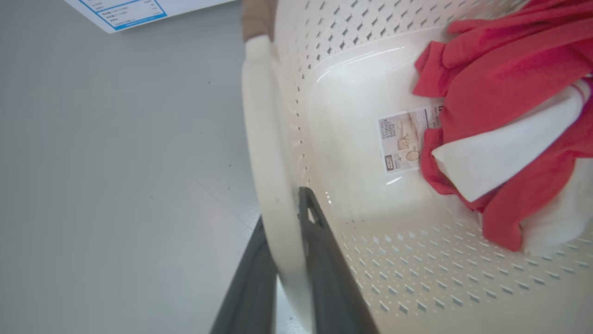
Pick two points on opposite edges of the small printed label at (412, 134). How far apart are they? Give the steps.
Physical size: about 5.5 cm
Opposite edges: (408, 112), (418, 167)
Size in the image = sqrt((418 - 408)^2 + (167 - 112)^2) = 56 px
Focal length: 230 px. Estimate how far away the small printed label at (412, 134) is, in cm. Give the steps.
Distance from the camera = focal length * physical size / size in the image = 230 * 5.5 / 56 = 22.6 cm
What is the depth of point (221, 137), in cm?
23.9
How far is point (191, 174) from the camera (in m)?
0.239
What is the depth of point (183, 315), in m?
0.244
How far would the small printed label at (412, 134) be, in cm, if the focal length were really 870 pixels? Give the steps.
Distance from the camera = focal length * physical size / size in the image = 870 * 5.5 / 56 = 85.4 cm
